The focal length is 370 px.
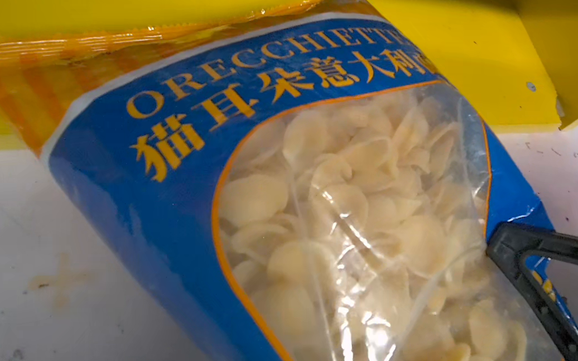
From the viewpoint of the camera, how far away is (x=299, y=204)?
111 mm

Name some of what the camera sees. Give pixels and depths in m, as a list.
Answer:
- bag [343,231]: 0.110 m
- yellow base strip [167,0]: 0.241 m

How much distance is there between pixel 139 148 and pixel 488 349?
0.398 ft

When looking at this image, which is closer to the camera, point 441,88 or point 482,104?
point 441,88

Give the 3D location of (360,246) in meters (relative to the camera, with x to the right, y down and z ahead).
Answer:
(0.022, 0.019, 0.109)

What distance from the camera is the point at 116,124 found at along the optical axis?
0.13 m

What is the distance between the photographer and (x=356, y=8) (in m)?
0.18

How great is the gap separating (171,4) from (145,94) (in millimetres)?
127

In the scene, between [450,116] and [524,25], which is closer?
[450,116]

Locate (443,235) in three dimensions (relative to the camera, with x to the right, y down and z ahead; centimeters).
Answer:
(5.4, 1.8, 12.2)

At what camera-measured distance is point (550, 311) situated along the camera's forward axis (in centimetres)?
11.8

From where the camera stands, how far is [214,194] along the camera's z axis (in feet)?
0.36

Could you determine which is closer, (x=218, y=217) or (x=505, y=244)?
(x=218, y=217)

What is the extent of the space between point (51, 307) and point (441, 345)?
15.9 cm

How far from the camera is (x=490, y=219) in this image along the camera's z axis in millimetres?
132

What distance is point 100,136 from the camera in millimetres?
129

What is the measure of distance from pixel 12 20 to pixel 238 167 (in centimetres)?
17.1

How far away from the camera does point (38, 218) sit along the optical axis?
0.613 ft
